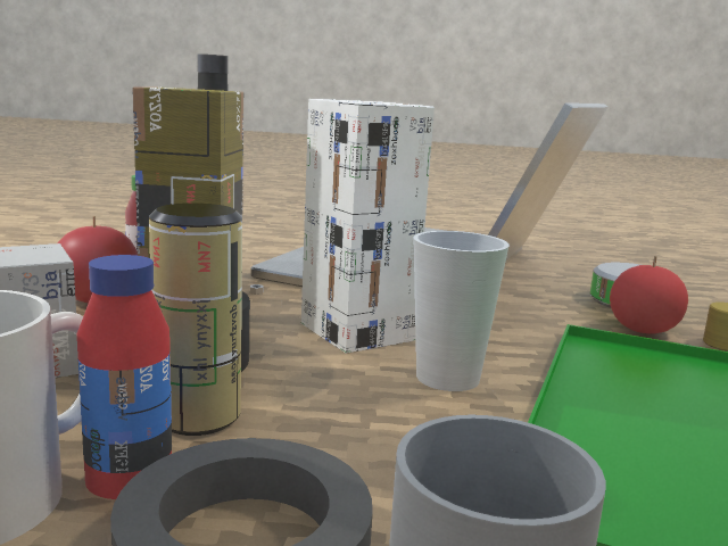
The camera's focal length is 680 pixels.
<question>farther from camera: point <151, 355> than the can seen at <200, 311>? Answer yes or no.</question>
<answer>No.</answer>
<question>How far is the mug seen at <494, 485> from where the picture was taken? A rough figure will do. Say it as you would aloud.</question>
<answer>Two hundred eighty millimetres.</answer>
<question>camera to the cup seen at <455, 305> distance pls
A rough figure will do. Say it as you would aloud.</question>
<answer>Four hundred seventy-two millimetres.</answer>
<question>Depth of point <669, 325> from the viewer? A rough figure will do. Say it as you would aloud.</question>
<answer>Six hundred twenty-one millimetres.</answer>
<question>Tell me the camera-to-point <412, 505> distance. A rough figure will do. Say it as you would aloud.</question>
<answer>Two hundred twenty-five millimetres.</answer>
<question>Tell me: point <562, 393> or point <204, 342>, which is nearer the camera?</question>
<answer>Point <204, 342>.</answer>
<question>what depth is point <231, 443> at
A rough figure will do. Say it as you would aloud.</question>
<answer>Three hundred sixty millimetres.</answer>
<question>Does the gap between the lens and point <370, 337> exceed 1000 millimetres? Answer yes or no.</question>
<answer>No.</answer>
